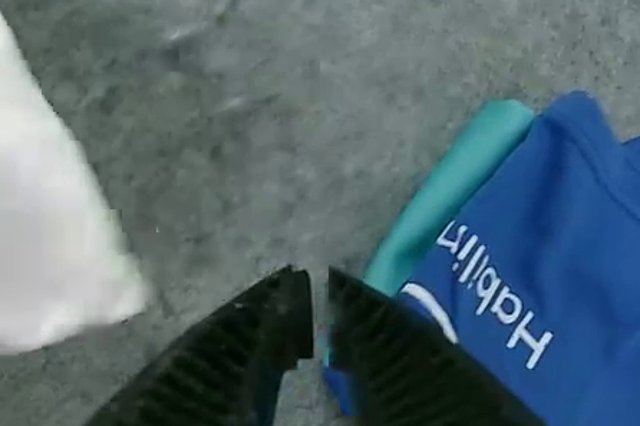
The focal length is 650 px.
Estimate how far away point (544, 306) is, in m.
0.286
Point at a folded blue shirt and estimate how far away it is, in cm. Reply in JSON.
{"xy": [591, 296], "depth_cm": 29.2}
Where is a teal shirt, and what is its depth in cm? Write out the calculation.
Pixel: (457, 201)
Edge pixels: (428, 179), (461, 206)
Size in pixels = sqrt((461 - 428)^2 + (206 - 179)^2) = 43 px
True size: about 1.9 cm
Depth = focal length * true size / size in pixels = 650 * 1.9 / 43 = 28.7 cm
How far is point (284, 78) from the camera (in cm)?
26.5
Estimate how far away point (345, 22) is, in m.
0.276
